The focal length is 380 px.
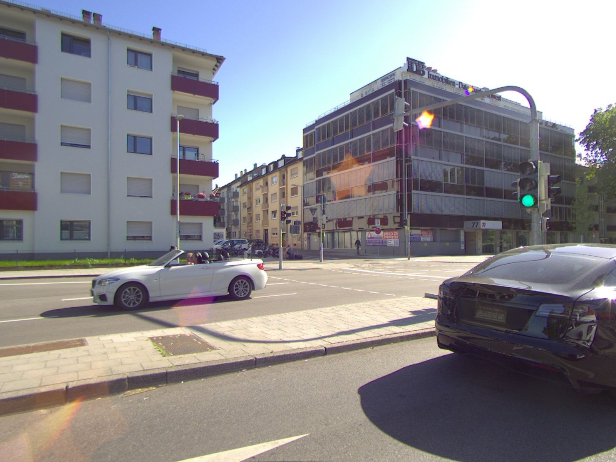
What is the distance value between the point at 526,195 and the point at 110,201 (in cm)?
2263

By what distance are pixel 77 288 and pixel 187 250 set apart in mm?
13650

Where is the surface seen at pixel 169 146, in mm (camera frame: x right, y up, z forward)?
(-9473, 5554, 25559)

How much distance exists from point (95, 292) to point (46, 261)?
10321mm

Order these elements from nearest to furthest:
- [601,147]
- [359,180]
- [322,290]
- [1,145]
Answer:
1. [322,290]
2. [1,145]
3. [359,180]
4. [601,147]

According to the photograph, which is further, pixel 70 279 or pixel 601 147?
pixel 601 147

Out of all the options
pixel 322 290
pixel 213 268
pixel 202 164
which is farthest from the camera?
pixel 202 164

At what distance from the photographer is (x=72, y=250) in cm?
1986

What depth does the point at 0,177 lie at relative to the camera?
21.5 metres

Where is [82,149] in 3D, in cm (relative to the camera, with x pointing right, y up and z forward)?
(-1382, 477, 2266)

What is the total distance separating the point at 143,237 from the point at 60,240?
471 centimetres

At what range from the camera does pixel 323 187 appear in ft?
179

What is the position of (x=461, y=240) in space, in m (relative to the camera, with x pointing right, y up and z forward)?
(16.91, -1.05, 42.72)

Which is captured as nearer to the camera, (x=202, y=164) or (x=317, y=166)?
(x=202, y=164)

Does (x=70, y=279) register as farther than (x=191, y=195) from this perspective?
No

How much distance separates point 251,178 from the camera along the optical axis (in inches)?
2791

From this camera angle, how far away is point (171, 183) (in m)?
26.8

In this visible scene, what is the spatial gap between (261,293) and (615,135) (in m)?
51.7

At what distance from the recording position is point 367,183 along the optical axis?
4147cm

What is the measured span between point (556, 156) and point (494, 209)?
16.8 metres

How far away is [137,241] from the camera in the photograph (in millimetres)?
24281

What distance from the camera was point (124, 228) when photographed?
78.3ft

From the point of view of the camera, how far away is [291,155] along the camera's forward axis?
62.5 meters
